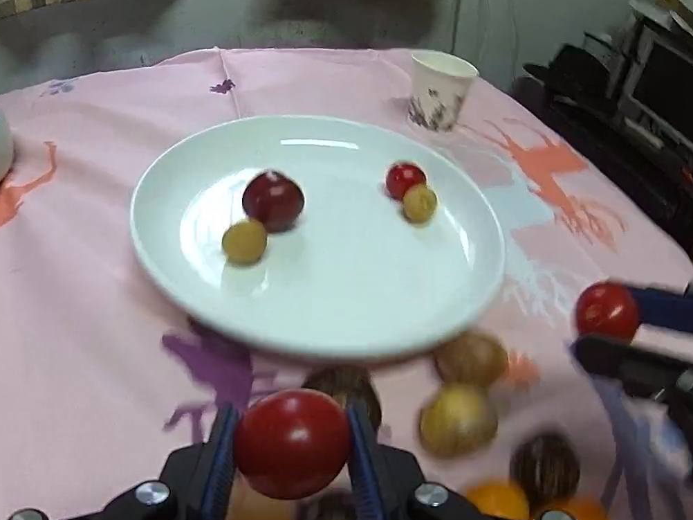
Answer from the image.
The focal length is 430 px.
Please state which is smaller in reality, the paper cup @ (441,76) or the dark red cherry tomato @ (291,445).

The dark red cherry tomato.

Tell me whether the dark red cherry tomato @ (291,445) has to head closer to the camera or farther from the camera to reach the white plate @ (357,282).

Farther.

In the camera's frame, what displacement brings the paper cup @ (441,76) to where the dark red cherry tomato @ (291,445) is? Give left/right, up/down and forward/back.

Left 14.9 cm, down 25.9 cm and back 25.9 cm.

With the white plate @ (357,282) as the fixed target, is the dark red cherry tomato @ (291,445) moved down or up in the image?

Up.

